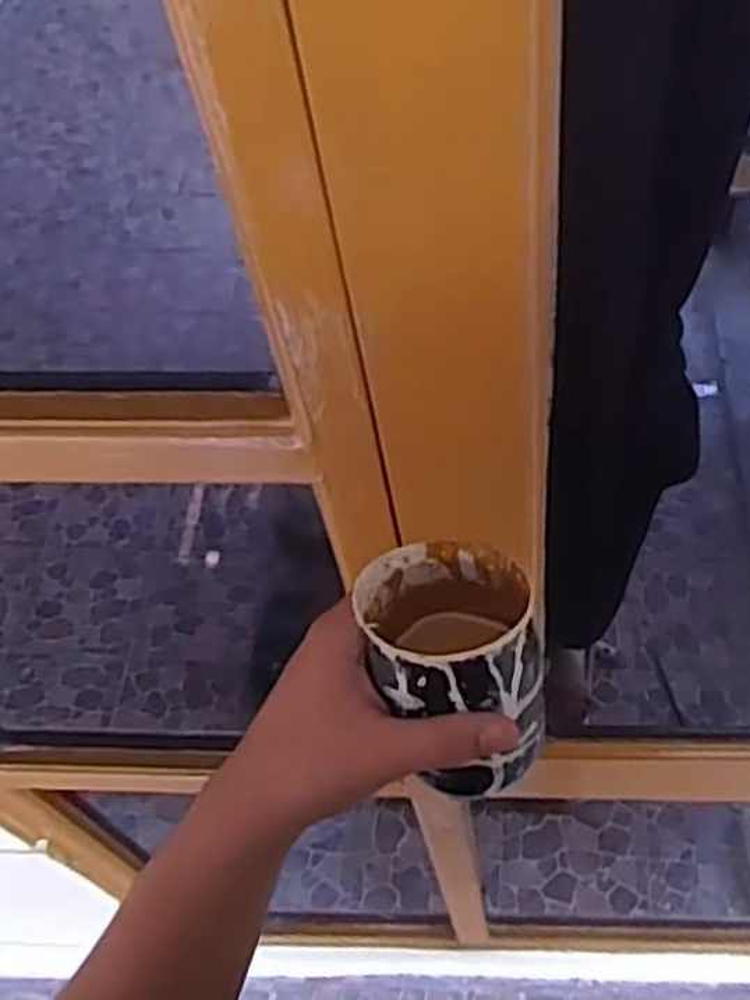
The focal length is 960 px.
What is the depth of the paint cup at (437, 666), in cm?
39.5
